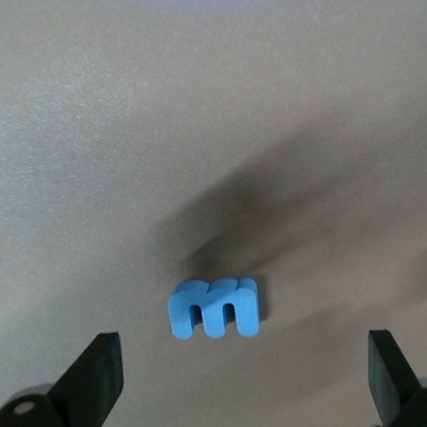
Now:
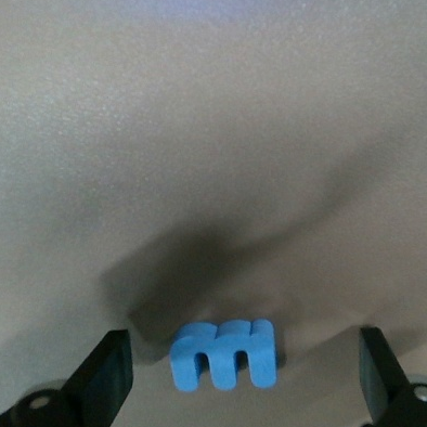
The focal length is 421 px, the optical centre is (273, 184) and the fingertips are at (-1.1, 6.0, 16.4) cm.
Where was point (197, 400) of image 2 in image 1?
[192, 346]
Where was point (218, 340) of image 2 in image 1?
[210, 294]
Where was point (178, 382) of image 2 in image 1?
[175, 331]
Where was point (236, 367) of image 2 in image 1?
[225, 318]
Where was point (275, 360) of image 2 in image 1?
[258, 312]
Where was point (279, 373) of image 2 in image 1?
[262, 324]
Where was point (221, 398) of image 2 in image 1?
[212, 344]
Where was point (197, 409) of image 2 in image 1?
[193, 353]
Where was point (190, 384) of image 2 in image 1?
[185, 332]
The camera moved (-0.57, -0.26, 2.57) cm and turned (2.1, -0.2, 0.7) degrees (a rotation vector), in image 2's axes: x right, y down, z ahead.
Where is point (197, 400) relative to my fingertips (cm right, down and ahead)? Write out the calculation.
Same point in image 1: (192, 346)
Lens distortion: small
Without the rotation = (192, 346) rotated by (-2.1, 0.2, -0.7) degrees = (194, 365)
Parallax in y = 365 − 400 = -35 px
Pixels from centre = 365 − 184 = 181 px
Depth = (focal length × move down − pixels from centre × move ahead) / parallax = (421 × (-0.26) − 181 × 2.57) / (-35) = (-109.46 − 465.17) / (-35) = -574.63 / (-35) = 16.4 cm
Right of the camera = (x − centre x) × depth / focal length = (197 − 273) × 16.4 / 421 = -3.0 cm
Down from the camera = (y − centre y) × depth / focal length = (400 − 184) × 16.4 / 421 = 8.4 cm
Offset = (right, down, depth) − fingertips = (-3.0, 8.4, 16.4) − (-1.1, 6.0, 16.4) = (-1.9, 2.4, 0.0) cm
Would the fingertips close on that exact spot? no
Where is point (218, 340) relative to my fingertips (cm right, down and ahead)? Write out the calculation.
Same point in image 1: (210, 294)
Lens distortion: small
Without the rotation = (210, 294) rotated by (-2.1, 0.2, -0.7) degrees = (212, 311)
Parallax in y = 311 − 340 = -29 px
Pixels from centre = 311 − 184 = 127 px
Depth = (focal length × move down − pixels from centre × move ahead) / parallax = (421 × (-0.26) − 127 × 2.57) / (-29) = (-109.46 − 326.39) / (-29) = -435.85 / (-29) = 15.0 cm
Right of the camera = (x − centre x) × depth / focal length = (218 − 273) × 15.0 / 421 = -2.0 cm
Down from the camera = (y − centre y) × depth / focal length = (340 − 184) × 15.0 / 421 = 5.6 cm
Offset = (right, down, depth) − fingertips = (-2.0, 5.6, 15.0) − (-1.1, 6.0, 16.4) = (-0.9, -0.4, -1.4) cm
Would the fingertips close on that exact spot? yes
